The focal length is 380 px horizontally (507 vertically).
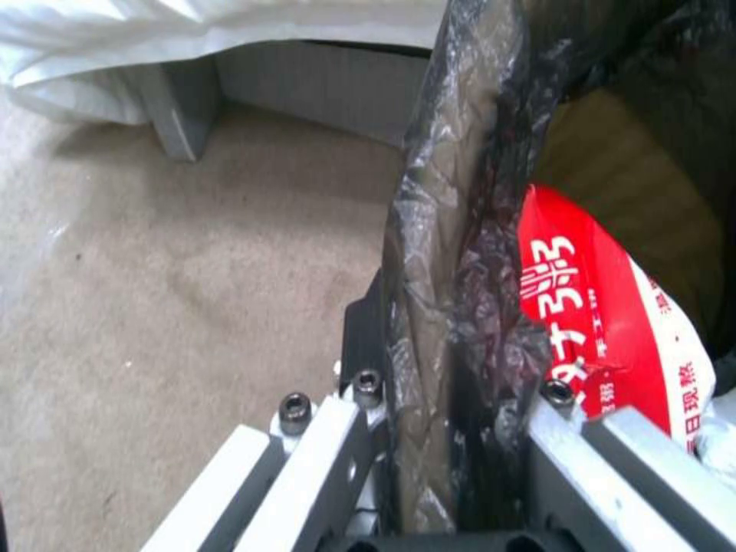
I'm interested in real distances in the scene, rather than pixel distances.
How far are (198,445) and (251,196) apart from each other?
0.316 metres

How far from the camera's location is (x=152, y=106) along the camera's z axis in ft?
1.978

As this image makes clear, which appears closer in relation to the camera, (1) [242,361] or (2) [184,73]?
(1) [242,361]

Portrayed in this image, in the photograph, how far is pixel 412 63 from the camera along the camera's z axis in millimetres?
584

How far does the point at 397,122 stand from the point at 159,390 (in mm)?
486

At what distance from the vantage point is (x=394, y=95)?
626 mm

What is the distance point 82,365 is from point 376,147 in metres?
0.525

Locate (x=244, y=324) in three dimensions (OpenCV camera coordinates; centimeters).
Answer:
(-17.3, 4.7, 53.2)

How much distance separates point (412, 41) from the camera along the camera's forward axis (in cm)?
43.7

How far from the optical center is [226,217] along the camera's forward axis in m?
0.615

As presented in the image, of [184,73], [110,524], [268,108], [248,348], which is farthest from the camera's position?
[268,108]

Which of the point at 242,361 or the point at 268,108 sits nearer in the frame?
the point at 242,361

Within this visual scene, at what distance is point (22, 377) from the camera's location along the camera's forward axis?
47.8 centimetres

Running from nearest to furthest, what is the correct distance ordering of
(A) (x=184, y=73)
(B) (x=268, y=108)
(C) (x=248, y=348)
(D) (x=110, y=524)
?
(D) (x=110, y=524) → (C) (x=248, y=348) → (A) (x=184, y=73) → (B) (x=268, y=108)

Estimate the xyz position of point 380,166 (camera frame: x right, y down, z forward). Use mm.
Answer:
(25, -155, 677)

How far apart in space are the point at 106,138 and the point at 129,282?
269 millimetres

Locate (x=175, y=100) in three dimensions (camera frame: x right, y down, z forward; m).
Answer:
(-0.310, -0.220, 0.600)

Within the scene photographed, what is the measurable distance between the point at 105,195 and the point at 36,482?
352mm

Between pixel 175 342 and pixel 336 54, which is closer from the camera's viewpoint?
pixel 175 342

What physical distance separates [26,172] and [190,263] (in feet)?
1.126

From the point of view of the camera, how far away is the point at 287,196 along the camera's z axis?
64.0 centimetres

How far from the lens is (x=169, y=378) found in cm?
49.2

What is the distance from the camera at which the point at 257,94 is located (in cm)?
71.3
